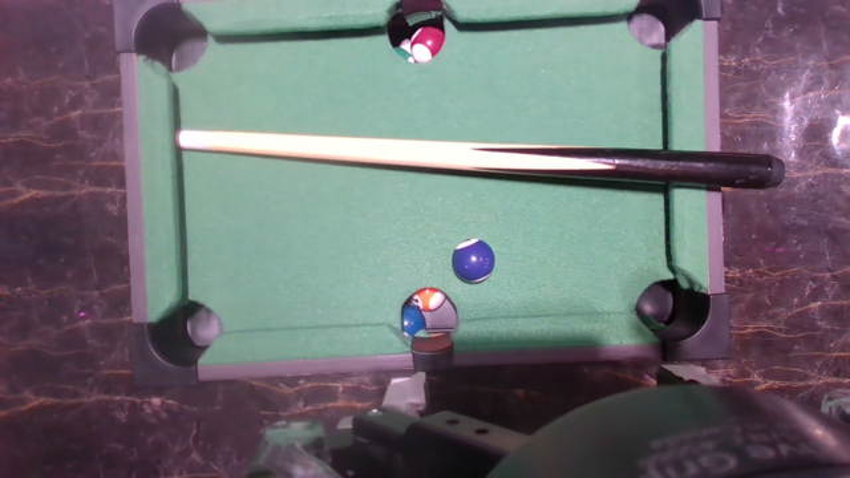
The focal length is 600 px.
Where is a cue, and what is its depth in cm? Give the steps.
Position in the image: (724, 170)
Edges: (179, 146), (784, 172)
Size in the image = √((784 - 179)² + (172 - 146)²) = 606 px
Physical size ≈ 34.5 cm
Depth = focal length × physical size / size in the image = 600 × 34.5 / 606 = 34.2 cm
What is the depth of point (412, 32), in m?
0.39
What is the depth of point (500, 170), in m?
0.34
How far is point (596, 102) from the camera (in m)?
0.36
